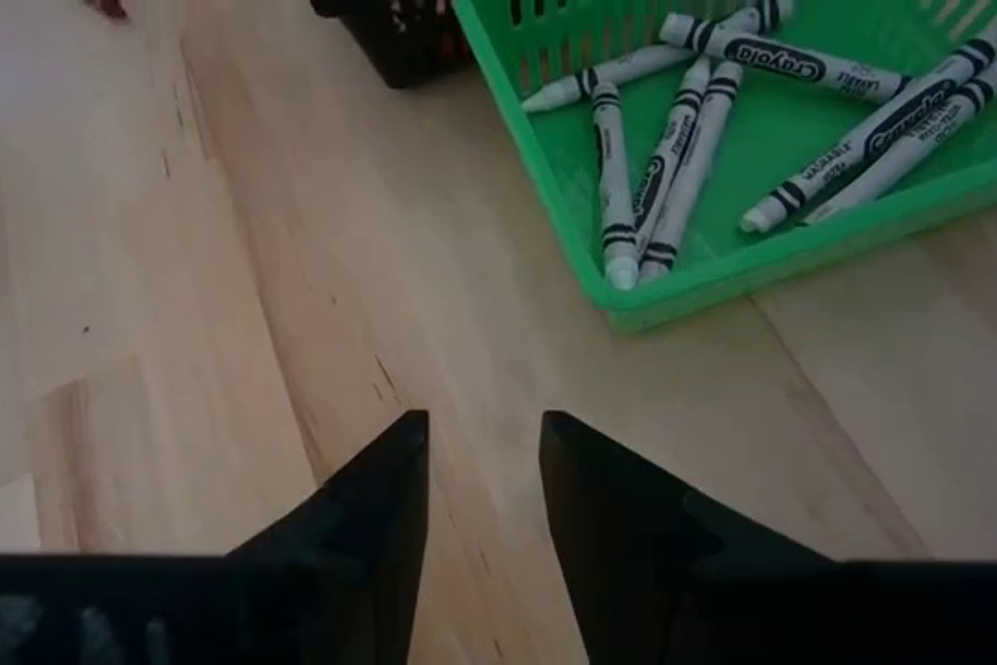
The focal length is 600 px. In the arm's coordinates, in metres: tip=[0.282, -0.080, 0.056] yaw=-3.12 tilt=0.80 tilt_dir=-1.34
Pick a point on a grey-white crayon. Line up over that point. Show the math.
Grey-white crayon: at (868, 139)
Going straight down, the gripper lands at: (521, 497)
Gap right in the image ≈ 0.104 m
Gap up in the image ≈ 0.090 m
Image right, in the arm's axes = (cos(yaw), sin(yaw)) = (cos(-3.12), sin(-3.12)) = (-1.000, -0.022)
Image up, in the arm's axes = (-sin(yaw), cos(yaw)) = (0.022, -1.000)
Move = gap right · image right + gap up · image up = 0.104 · (-1.000, -0.022) + 0.090 · (0.022, -1.000) = (-0.102, -0.092) m
Target = tip + move = (0.282, -0.080) + (-0.102, -0.092) = (0.180, -0.172) m
Distance to move = √((-0.102)² + (-0.092)²) = 0.137 m
Lined up before moving (within 0.02 m)? 0.137 ≥ 0.02, so no
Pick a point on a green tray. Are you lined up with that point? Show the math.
Green tray: at (894, 34)
Going straight down, the gripper lands at: (521, 497)
Gap right in the image ≈ 0.126 m
Gap up in the image ≈ 0.134 m
Image right, in the arm's axes = (cos(yaw), sin(yaw)) = (cos(-3.12), sin(-3.12)) = (-1.000, -0.022)
Image up, in the arm's axes = (-sin(yaw), cos(yaw)) = (0.022, -1.000)
Move = gap right · image right + gap up · image up = 0.126 · (-1.000, -0.022) + 0.134 · (0.022, -1.000) = (-0.123, -0.137) m
Target = tip + move = (0.282, -0.080) + (-0.123, -0.137) = (0.159, -0.217) m
Distance to move = √((-0.123)² + (-0.137)²) = 0.184 m
Lined up (within 0.02 m)? 0.184 ≥ 0.02, so no
